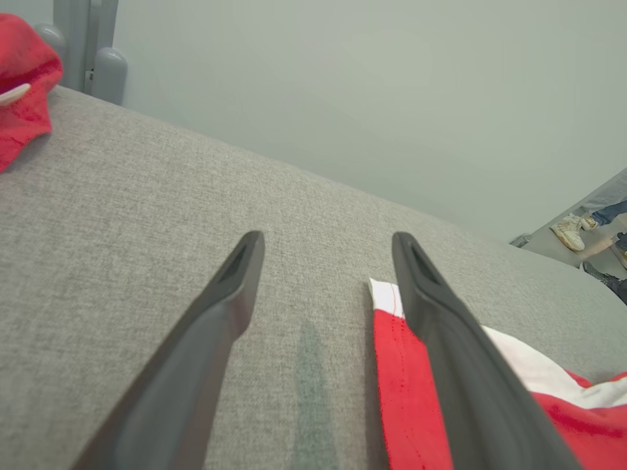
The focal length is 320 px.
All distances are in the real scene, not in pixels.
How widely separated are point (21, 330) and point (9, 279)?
0.057ft

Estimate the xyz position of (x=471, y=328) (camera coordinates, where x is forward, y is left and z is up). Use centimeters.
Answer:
(7.0, -3.5, -2.0)

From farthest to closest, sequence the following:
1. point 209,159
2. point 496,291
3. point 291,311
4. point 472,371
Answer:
point 496,291 → point 209,159 → point 291,311 → point 472,371

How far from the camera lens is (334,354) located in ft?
0.424

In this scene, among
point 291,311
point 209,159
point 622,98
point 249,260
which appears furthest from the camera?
point 622,98

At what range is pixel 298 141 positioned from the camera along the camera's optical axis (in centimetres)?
51.6

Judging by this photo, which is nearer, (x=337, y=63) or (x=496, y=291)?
(x=496, y=291)

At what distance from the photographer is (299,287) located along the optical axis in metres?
0.144

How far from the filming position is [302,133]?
0.506 metres

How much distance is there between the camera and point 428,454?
11.2 centimetres

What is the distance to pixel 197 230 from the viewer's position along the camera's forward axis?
0.139 m

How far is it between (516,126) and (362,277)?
20.67 inches

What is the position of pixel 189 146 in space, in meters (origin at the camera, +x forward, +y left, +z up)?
(0.181, 0.070, 0.050)

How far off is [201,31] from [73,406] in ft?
1.415

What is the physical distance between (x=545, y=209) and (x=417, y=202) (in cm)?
30.9

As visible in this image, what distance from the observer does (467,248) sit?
275 millimetres

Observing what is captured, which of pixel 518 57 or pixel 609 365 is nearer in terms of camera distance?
pixel 609 365

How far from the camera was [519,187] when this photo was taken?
2.091ft

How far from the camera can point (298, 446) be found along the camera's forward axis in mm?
100

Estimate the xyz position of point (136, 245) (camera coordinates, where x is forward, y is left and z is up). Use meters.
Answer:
(0.120, 0.066, -0.004)

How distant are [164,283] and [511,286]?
26.4 centimetres

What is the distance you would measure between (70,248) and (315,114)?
43.0 cm
